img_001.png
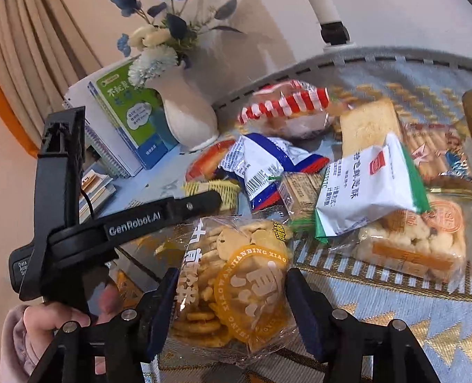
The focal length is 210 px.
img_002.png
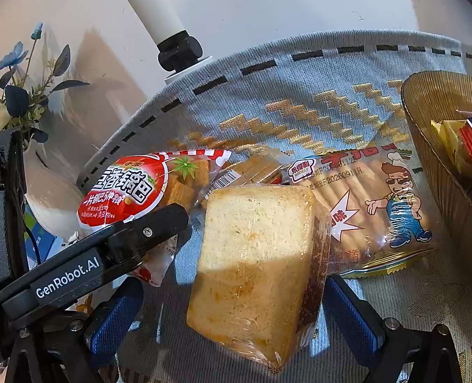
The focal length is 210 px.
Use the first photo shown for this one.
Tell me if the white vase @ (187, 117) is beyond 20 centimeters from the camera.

Yes.

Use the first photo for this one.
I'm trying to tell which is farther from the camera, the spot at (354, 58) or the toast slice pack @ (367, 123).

The spot at (354, 58).

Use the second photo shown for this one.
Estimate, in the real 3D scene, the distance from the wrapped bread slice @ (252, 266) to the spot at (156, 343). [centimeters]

About 10.2 centimeters.

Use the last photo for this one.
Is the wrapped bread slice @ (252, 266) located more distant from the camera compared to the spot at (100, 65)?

No.

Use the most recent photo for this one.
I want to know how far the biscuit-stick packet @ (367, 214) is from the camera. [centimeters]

About 8.9 centimeters.

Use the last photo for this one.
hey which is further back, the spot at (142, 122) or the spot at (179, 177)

The spot at (142, 122).

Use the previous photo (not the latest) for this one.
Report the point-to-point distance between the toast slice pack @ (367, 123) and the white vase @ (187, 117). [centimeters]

About 29.8 centimeters.

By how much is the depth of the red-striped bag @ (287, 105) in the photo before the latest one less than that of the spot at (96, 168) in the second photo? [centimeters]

8.9 centimeters.

